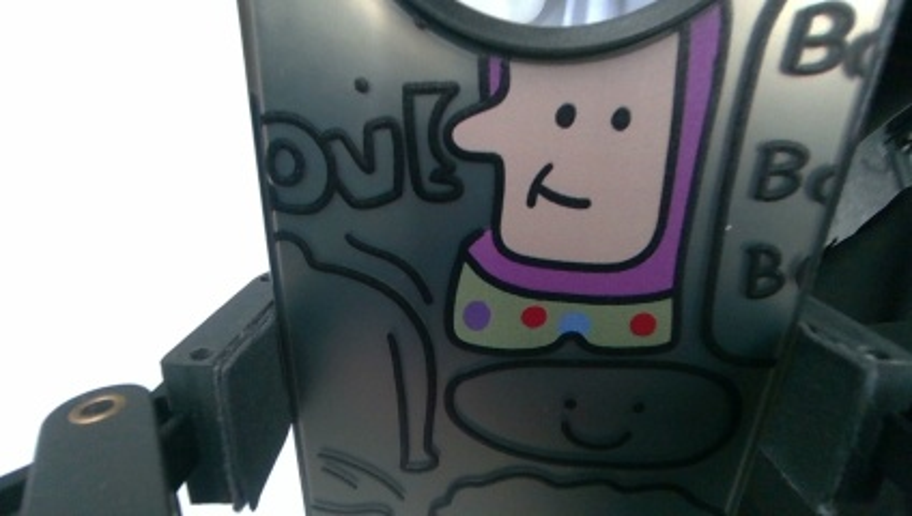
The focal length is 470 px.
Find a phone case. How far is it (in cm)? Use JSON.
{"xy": [551, 188], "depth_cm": 5.7}
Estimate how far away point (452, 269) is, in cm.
6.3
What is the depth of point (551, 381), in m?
0.067
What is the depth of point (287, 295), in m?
0.067
